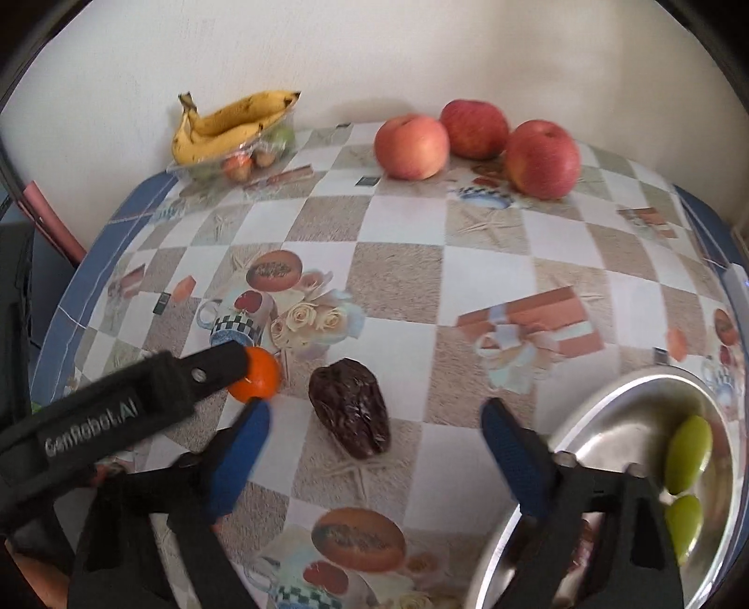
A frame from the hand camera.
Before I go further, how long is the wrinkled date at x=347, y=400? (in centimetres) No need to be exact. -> 5 centimeters, roughly.
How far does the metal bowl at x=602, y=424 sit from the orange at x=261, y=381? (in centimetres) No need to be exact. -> That's roughly 20 centimeters.
